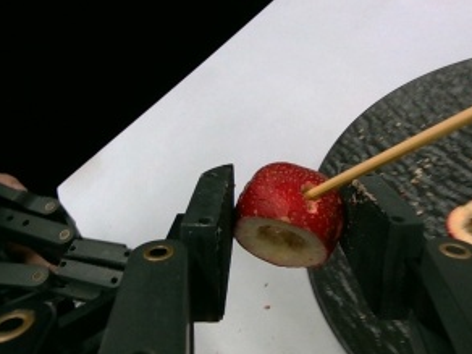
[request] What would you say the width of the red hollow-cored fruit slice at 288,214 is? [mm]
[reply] Close to 26 millimeters.
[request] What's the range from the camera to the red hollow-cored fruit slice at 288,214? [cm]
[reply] Close to 8.1 centimeters.
